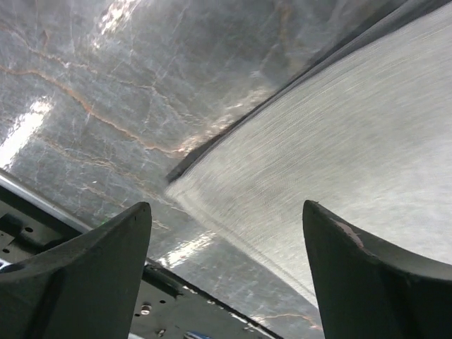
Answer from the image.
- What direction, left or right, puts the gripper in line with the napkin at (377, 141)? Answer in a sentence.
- Relative to the end effector, the napkin at (377, 141) falls on the right.
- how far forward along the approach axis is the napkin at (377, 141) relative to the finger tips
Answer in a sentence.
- Along the tool axis, the napkin at (377, 141) sits beyond the tool tip by 6.3 cm.
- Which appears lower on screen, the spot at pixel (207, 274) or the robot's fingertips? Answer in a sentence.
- The spot at pixel (207, 274) is lower in the image.
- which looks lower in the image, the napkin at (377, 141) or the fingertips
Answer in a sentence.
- In the image, the fingertips appear lower than the napkin at (377, 141).
